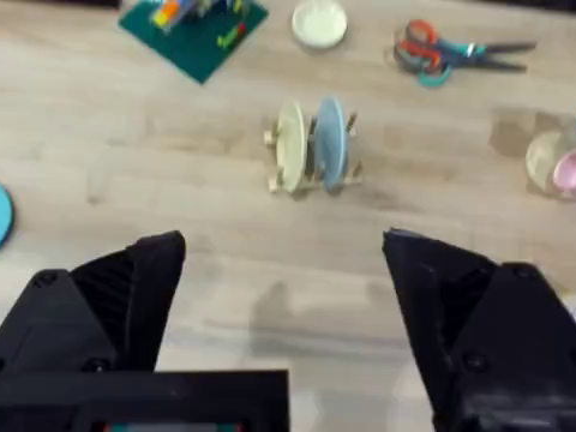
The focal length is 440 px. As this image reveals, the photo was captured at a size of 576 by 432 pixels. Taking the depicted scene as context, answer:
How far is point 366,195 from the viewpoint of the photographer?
23.56 inches

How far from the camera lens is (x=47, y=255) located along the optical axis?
549mm

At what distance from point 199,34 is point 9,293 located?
0.43 meters

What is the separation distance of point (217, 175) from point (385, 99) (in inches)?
10.50

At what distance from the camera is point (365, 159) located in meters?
0.61

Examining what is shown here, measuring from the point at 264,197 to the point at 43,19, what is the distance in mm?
418

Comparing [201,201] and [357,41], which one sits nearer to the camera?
[201,201]

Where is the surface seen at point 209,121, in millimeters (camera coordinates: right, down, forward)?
(-110, -131, 607)

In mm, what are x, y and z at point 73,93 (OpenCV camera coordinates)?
(-298, -171, 603)

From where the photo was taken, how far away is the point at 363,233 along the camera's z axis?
58.6cm

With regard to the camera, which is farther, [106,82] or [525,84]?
[525,84]

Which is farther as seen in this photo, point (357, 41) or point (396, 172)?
point (357, 41)

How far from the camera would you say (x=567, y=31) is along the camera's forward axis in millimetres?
687

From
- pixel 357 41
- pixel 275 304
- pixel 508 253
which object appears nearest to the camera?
pixel 275 304

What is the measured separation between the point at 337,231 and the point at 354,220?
0.03 m

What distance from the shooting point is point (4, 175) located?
22.39 inches

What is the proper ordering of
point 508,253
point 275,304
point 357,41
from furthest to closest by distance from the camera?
point 357,41 > point 508,253 > point 275,304

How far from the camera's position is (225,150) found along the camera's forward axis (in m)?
0.60

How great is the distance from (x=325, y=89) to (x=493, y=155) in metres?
0.26

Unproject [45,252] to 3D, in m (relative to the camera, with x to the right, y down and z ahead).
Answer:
(-0.307, 0.046, 0.550)

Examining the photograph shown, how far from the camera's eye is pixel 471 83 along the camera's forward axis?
2.140 feet

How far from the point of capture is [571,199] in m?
0.62

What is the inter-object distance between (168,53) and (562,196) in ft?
1.92
